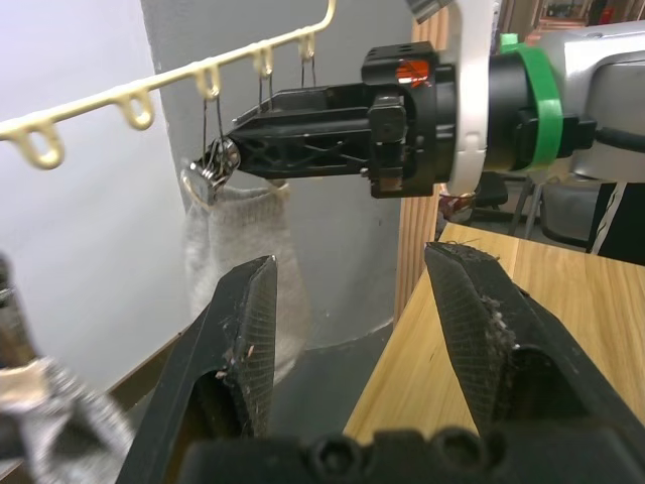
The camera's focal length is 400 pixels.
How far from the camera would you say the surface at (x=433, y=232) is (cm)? 51.7 cm.
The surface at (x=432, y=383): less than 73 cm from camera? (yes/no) Yes.
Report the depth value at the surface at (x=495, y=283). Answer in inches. 3.0 in.
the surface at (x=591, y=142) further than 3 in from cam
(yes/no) Yes.
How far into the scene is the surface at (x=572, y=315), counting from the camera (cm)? 40.5 cm.
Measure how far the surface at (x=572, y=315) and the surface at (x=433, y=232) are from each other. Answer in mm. 181 mm.
